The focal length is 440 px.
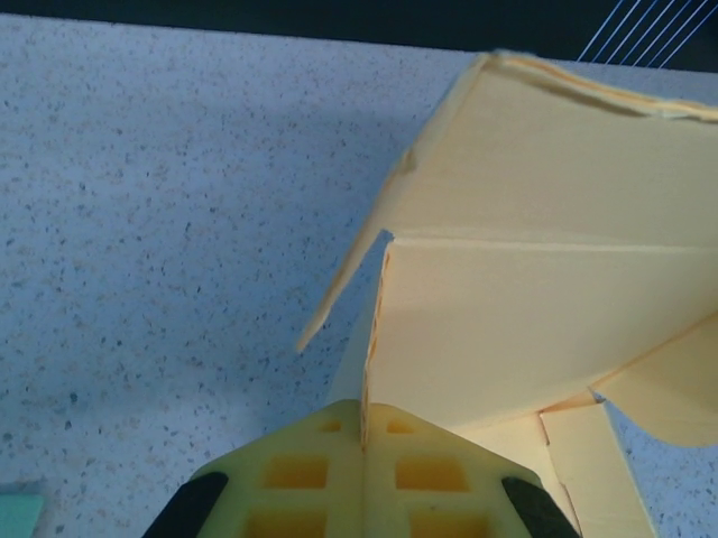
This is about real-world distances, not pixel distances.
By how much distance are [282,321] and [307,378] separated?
34 mm

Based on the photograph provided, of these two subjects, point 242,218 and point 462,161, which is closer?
point 462,161

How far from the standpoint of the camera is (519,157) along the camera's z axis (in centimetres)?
7.3

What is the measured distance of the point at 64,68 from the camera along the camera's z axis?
28.3 cm

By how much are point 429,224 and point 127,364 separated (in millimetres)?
186

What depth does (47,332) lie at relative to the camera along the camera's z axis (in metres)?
0.207

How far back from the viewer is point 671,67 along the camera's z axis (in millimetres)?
474

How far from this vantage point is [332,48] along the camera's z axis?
0.357 meters

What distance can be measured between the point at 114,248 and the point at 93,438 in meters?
0.098

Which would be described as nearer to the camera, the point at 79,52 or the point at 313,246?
the point at 313,246

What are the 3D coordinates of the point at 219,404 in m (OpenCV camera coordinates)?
(-0.067, 0.065, 0.209)

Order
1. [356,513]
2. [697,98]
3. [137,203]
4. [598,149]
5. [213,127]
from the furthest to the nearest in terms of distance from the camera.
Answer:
[697,98] > [213,127] > [137,203] > [598,149] > [356,513]

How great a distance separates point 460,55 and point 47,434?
40.6 centimetres

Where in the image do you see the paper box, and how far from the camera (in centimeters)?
(539, 290), 10.9 centimeters

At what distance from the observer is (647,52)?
1.467 ft

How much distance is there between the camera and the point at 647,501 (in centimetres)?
23.6

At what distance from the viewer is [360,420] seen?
81mm

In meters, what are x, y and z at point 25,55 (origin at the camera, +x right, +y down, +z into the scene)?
(-0.217, -0.139, 0.281)
